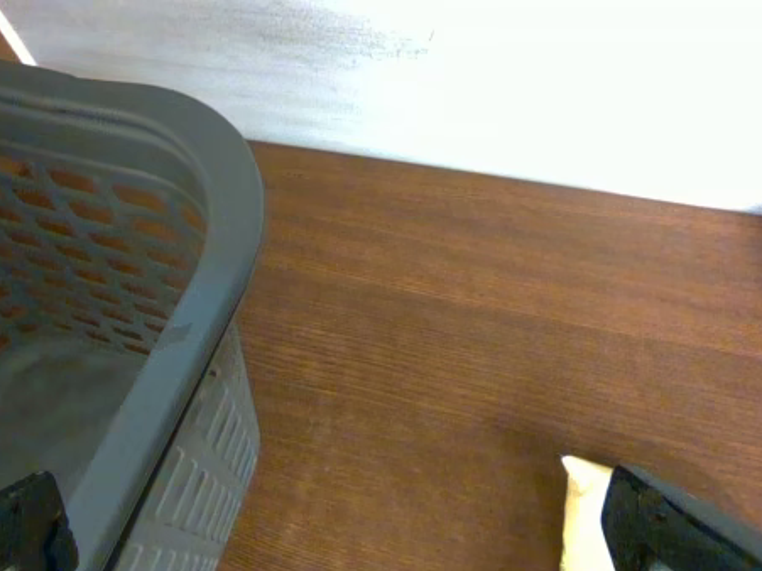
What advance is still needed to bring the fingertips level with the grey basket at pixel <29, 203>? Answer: about 21.9 centimeters
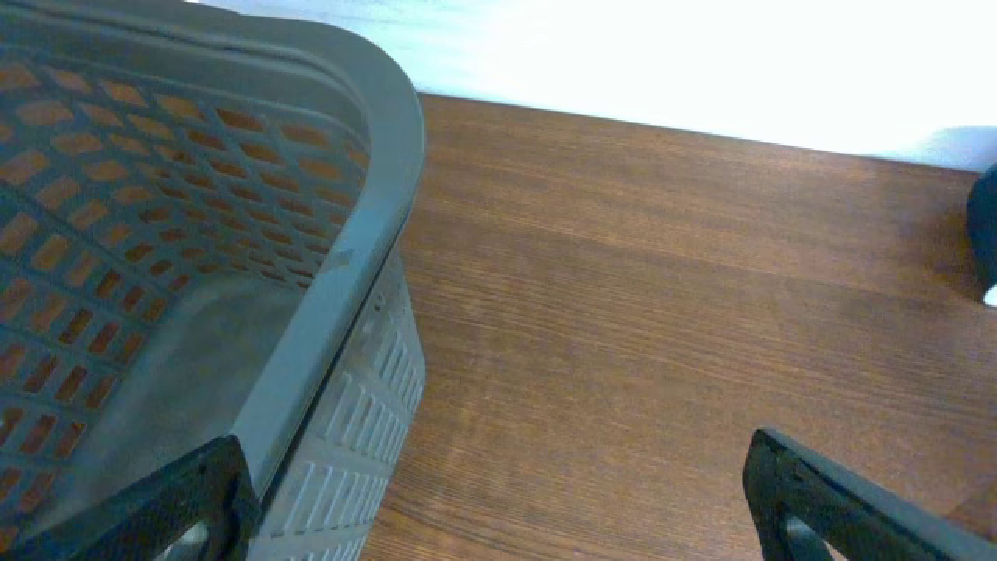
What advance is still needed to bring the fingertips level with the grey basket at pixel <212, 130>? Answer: about 20.0 centimeters
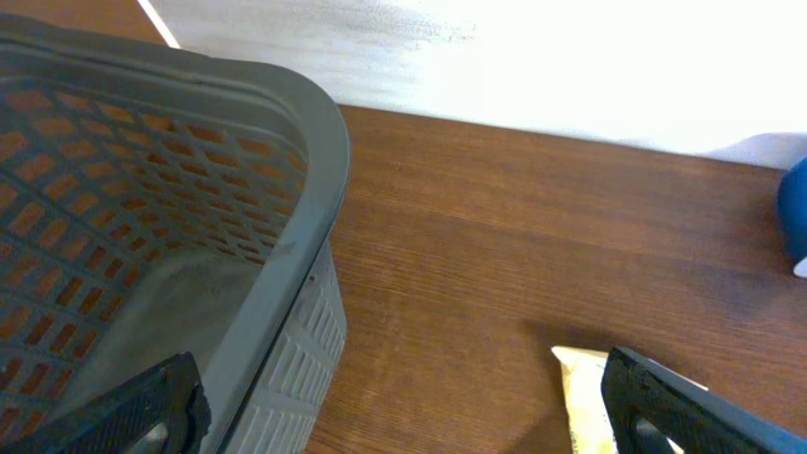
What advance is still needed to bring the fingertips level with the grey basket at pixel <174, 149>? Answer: about 21.2 centimeters
